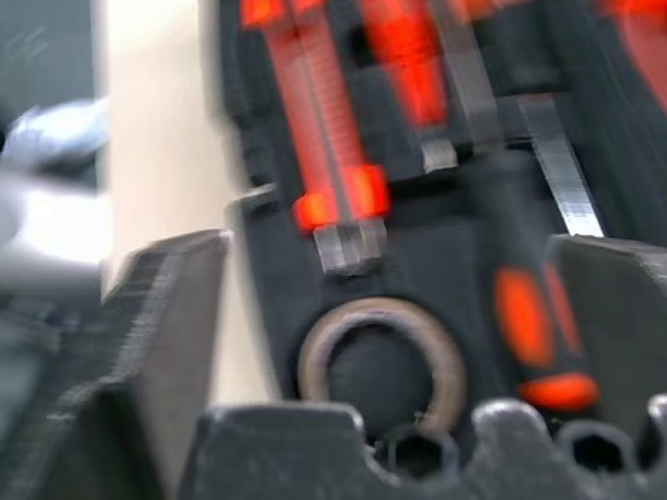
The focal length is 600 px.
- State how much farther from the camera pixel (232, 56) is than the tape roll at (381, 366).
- 2.0 inches
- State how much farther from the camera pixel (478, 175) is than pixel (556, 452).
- 6.4 inches
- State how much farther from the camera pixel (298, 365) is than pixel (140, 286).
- 4.6 inches
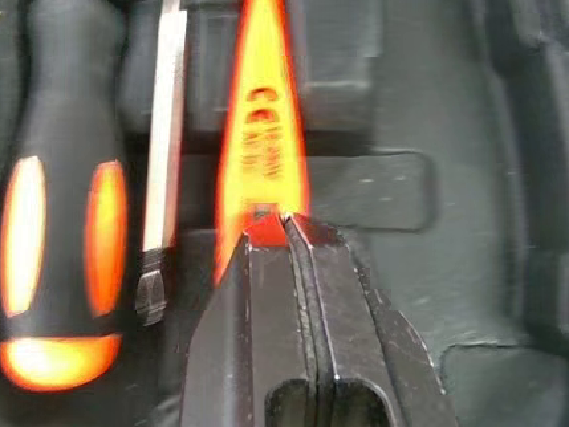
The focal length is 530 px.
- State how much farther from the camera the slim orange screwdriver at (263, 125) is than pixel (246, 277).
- 1.4 inches
